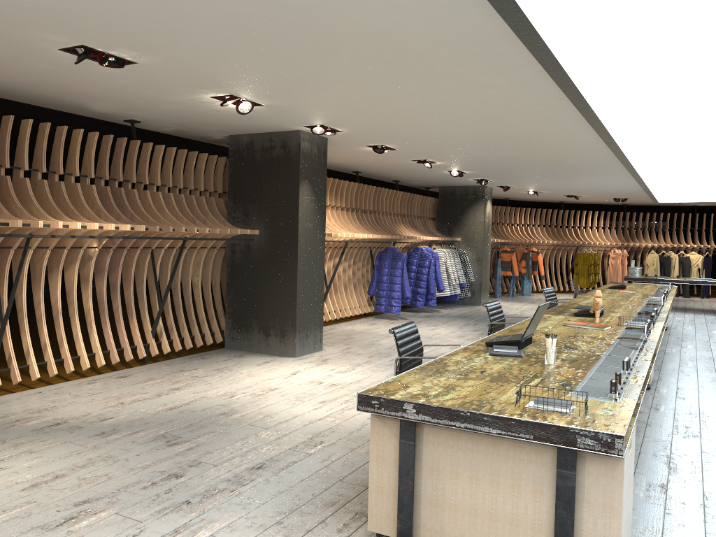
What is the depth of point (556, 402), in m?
2.707
